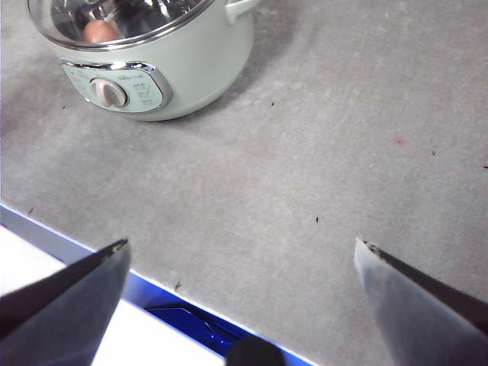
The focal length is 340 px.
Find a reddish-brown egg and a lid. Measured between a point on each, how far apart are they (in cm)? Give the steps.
Reddish-brown egg: pixel (97, 31), depth: about 41.4 cm
Lid: pixel (138, 18), depth: about 45.8 cm
Offset in the image plane: about 5.0 cm
Depth offset = 45.8 - 41.4 = 4.4 cm
Straight-line distance = sqrt(offset in the image plane^2 + depth offset^2) = sqrt(5.0^2 + 4.4^2) = 6.7 cm
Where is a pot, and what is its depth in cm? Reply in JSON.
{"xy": [199, 62], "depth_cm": 36.9}
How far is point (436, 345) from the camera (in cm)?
9.0
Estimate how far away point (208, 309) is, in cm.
33.9
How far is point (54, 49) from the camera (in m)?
0.355
